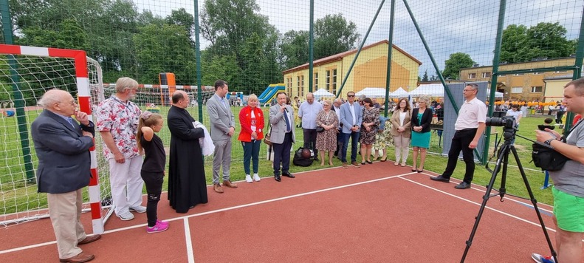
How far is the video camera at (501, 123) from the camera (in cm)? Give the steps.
Edges: (485, 122), (516, 122)
Physical span ≈ 32.2 cm
Span in the image = 516 - 485 = 31 px
Focal length ≈ 250 px
Depth = focal length · physical span / span in the image = 250 · 32.2 / 31 = 259.7 cm
